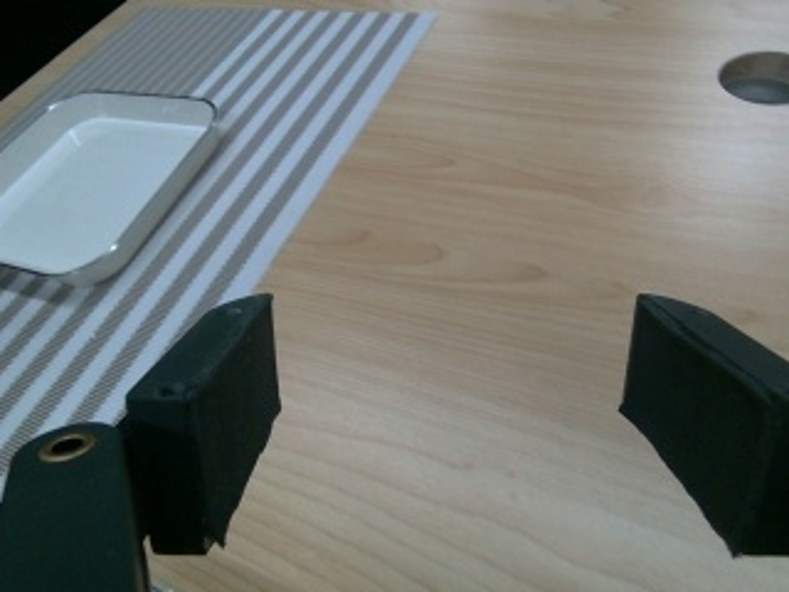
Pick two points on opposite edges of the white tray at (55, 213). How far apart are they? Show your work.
Physical size ≈ 15.1 cm
Edge pixels: (0, 262), (185, 99)
Size in pixels = √((185 − 0)² + (262 − 99)²) = 247 px
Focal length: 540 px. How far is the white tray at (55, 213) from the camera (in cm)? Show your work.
Distance = focal length × physical size ÷ size in pixels = 540 × 15.1 ÷ 247 = 33.0 cm
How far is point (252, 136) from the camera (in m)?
0.346
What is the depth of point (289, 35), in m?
0.418
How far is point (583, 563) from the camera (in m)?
0.174
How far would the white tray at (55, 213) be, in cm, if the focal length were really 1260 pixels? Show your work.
Distance = focal length × physical size ÷ size in pixels = 1260 × 15.1 ÷ 247 = 77.0 cm
